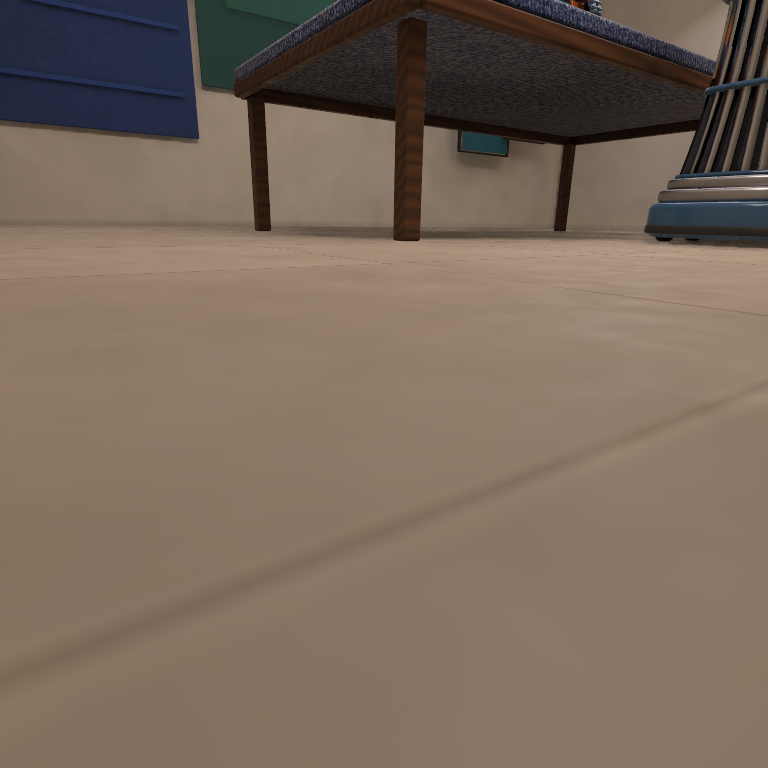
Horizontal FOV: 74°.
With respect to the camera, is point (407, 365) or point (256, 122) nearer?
point (407, 365)

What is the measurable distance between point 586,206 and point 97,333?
6231 mm

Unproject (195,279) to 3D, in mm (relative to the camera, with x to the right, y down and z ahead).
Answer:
(-209, -116, 564)

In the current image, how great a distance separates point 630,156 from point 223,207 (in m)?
4.09

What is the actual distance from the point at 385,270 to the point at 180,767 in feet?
2.18

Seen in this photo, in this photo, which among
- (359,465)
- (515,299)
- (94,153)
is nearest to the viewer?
(359,465)

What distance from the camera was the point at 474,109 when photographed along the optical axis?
2.94 m

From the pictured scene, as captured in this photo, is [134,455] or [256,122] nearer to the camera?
[134,455]

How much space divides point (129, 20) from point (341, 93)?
174.8cm

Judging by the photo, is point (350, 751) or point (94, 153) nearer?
point (350, 751)

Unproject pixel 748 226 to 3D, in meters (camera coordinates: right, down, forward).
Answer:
(1.153, -0.498, 1.607)

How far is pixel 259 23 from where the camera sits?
12.104ft

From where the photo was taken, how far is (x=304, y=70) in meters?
2.22

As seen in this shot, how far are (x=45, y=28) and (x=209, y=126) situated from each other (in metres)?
1.04

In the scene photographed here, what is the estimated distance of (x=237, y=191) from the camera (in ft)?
12.97

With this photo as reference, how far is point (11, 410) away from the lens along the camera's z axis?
0.591ft

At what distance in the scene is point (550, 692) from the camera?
75mm

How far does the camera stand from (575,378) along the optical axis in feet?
0.75

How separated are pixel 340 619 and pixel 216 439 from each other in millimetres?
87

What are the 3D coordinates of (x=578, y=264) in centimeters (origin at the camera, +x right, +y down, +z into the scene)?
(32.4, -19.9, 84.5)

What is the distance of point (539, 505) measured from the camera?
125 millimetres

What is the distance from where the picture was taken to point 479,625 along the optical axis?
0.09 metres

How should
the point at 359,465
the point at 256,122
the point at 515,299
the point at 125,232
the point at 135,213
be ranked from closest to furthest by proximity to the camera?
the point at 359,465, the point at 515,299, the point at 125,232, the point at 256,122, the point at 135,213
